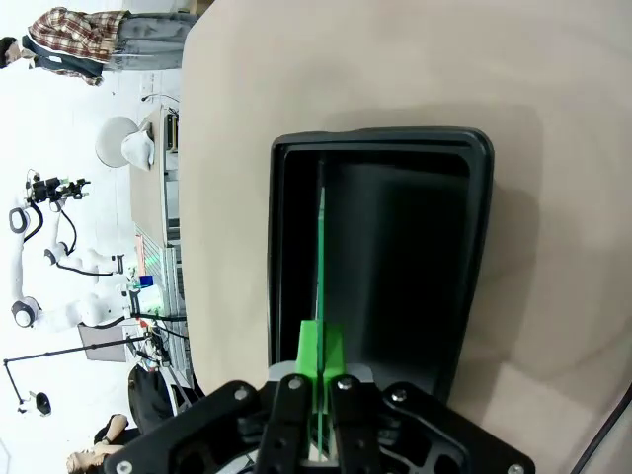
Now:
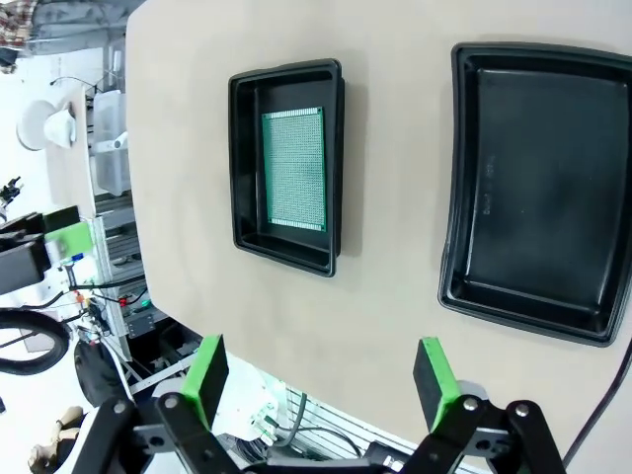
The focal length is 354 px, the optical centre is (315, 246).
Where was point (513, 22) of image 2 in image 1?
out of view
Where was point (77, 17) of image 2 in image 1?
[166, 35]
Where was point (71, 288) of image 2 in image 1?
[133, 315]
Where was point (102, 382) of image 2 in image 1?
[152, 412]
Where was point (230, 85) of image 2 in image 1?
[274, 150]
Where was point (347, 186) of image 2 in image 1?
[461, 380]
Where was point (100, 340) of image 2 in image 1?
[158, 369]
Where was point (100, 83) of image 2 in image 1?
hidden
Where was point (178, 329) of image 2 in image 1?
hidden
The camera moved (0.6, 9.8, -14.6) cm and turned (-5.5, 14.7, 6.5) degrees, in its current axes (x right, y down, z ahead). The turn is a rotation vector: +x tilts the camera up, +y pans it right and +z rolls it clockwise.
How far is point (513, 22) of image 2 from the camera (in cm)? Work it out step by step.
Match in image 1: out of view, so can't triangulate
Depth: about 18.8 cm
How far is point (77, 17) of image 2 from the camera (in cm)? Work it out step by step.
Match in image 1: (166, 35)
Lens distortion: too large to triangulate
Depth: about 144.2 cm
